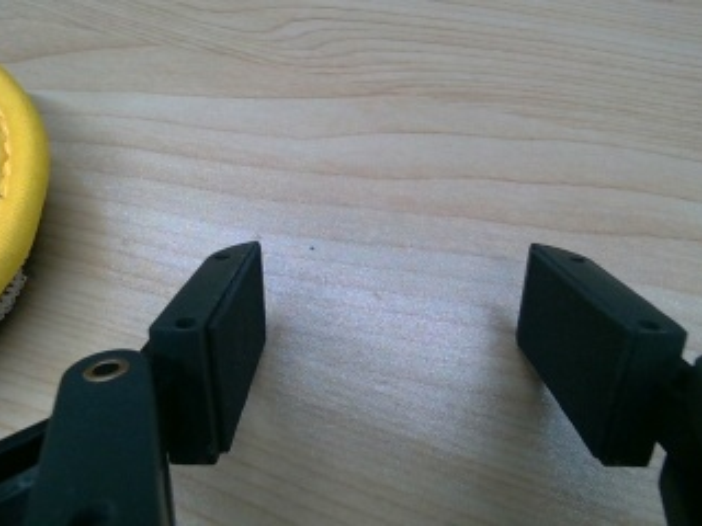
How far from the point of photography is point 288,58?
153 mm

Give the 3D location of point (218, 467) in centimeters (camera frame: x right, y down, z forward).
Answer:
(-2.6, 4.0, 9.4)

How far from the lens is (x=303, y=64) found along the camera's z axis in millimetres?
152

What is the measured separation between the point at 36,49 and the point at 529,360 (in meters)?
0.176

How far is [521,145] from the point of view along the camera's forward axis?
0.447 feet

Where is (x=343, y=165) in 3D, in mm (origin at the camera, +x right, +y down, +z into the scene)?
(-2, -27, 132)

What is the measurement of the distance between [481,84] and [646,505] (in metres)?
0.119

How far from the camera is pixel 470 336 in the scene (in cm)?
10.8

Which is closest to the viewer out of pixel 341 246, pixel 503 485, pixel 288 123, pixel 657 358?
pixel 657 358

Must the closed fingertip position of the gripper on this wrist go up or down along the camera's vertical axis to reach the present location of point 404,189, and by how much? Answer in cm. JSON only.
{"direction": "up", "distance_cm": 2.6}

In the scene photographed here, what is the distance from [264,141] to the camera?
0.446ft

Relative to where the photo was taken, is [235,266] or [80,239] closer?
[235,266]

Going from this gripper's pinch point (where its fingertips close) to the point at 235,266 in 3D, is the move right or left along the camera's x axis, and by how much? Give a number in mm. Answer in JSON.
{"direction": "left", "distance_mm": 30}

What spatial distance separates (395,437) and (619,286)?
5.1 centimetres

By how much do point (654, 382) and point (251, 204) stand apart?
96 mm

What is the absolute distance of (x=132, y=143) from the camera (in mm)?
135

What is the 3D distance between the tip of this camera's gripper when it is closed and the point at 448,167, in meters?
0.042

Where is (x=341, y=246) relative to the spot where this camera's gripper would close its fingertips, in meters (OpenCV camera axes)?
(-0.012, -0.011, 0.007)

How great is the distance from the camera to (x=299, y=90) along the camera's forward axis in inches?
5.75

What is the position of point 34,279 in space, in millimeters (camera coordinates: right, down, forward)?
(-76, 4, 114)

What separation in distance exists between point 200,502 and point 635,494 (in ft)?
0.275

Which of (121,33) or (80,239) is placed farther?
(121,33)

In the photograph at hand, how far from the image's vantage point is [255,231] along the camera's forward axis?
121 mm

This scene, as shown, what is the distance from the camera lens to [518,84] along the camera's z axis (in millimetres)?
149

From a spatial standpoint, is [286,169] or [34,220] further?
[286,169]

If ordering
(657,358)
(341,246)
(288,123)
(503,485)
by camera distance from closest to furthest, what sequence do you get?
(657,358)
(503,485)
(341,246)
(288,123)

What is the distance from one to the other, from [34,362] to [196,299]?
5.8 centimetres
